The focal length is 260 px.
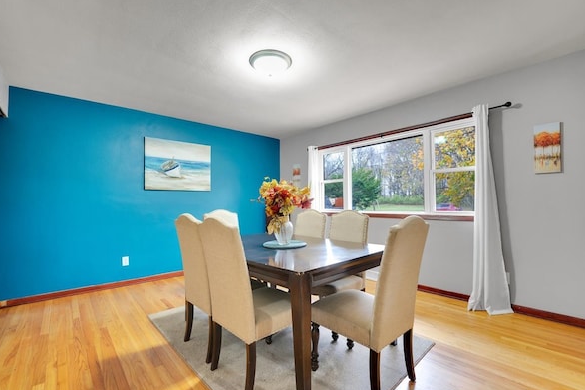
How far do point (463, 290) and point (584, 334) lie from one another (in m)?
0.87

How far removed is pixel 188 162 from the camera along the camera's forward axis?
3951 mm

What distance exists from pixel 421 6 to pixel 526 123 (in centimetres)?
166

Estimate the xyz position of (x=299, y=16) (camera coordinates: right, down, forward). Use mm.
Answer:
(43, -1169, 1754)

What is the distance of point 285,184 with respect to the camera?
1981 millimetres

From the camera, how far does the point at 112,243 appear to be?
3.29 metres

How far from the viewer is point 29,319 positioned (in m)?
2.37

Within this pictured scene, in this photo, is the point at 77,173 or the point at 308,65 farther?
the point at 77,173

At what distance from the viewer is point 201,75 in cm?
256

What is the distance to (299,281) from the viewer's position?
1296mm

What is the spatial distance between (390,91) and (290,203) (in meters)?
1.95

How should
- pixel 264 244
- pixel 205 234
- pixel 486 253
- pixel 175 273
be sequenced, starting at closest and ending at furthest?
pixel 205 234 < pixel 264 244 < pixel 486 253 < pixel 175 273

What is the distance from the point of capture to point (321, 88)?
9.52 feet

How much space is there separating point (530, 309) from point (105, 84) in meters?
4.68

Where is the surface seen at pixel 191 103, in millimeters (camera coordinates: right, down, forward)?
(-1260, -1142, 3295)

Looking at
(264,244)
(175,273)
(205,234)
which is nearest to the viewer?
(205,234)

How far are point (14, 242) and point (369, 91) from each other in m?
4.12

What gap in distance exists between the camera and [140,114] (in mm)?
3537

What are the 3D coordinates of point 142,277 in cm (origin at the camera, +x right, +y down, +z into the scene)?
(-202, 111, 350)

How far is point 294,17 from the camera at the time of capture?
1764 millimetres

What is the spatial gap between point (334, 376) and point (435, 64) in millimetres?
2623

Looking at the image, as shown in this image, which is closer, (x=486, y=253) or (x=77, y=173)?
(x=486, y=253)

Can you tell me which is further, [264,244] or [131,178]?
[131,178]
